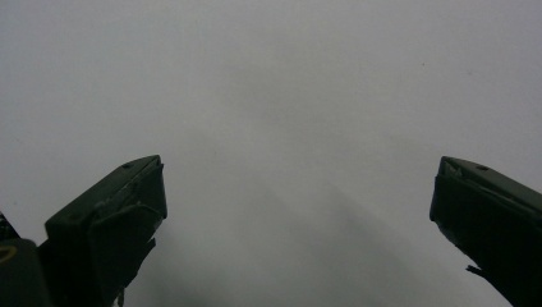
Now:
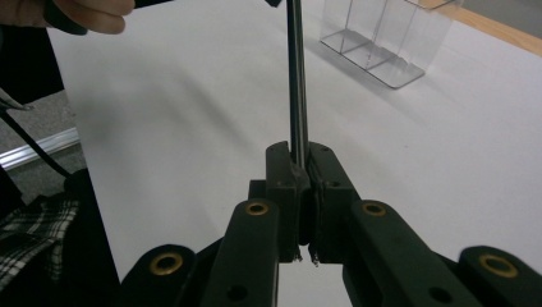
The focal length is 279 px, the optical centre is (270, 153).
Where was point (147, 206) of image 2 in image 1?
out of view
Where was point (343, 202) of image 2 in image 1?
on the gripper
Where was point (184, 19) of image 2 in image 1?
out of view
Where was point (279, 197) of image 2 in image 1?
on the gripper
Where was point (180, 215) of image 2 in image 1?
out of view
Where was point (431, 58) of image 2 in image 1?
out of view
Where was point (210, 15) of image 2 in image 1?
out of view
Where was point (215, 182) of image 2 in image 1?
out of view
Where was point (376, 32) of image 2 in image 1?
out of view
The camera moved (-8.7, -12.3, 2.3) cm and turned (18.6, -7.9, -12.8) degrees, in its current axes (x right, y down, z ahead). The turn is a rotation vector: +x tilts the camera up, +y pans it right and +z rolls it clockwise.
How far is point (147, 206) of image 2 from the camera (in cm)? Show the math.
In image 1: out of view, so can't triangulate
Depth ≈ 21.2 cm
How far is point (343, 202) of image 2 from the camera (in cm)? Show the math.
In image 1: it moves with the camera, so can't triangulate
Depth ≈ 7.5 cm
